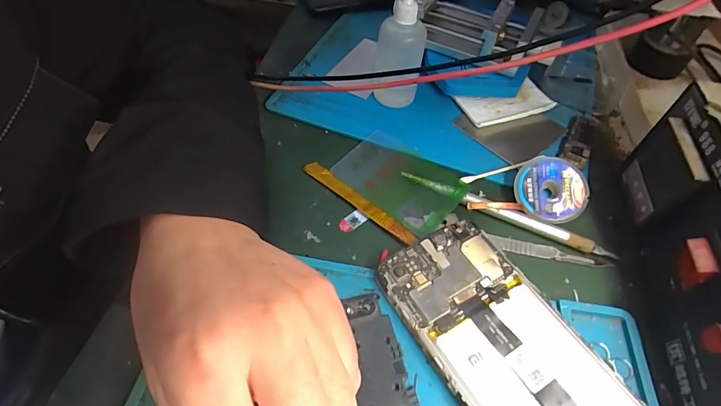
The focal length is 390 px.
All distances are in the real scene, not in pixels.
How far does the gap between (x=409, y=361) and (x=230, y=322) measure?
4.06 inches

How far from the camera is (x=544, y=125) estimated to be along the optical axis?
323 mm

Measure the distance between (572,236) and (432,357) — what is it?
0.403 feet

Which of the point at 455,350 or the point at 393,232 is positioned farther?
the point at 393,232

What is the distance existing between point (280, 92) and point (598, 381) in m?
0.282

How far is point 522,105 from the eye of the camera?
0.320 metres

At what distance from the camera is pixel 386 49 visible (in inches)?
11.33

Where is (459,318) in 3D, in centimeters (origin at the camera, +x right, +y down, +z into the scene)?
(5.2, 6.1, 20.5)

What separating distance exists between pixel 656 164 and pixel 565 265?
0.078m

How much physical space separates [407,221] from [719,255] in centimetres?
15.4

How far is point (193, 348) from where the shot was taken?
124mm

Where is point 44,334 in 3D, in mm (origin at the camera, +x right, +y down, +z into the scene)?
(-228, 95, 281)

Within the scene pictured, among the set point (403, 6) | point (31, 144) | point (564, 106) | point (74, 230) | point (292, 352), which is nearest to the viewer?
point (292, 352)

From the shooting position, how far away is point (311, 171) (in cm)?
27.6

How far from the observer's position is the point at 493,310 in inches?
8.18

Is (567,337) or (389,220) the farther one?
(389,220)

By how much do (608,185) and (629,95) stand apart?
9.7cm

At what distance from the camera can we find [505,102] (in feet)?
1.053

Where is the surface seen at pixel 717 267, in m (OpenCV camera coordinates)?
(0.162, 0.029, 0.177)

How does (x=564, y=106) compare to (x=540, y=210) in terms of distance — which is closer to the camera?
(x=540, y=210)

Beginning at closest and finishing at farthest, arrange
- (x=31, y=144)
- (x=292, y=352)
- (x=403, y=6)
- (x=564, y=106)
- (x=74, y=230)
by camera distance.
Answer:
(x=292, y=352)
(x=74, y=230)
(x=31, y=144)
(x=403, y=6)
(x=564, y=106)

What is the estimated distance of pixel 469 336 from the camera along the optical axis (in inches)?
7.79

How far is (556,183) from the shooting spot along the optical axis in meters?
0.264
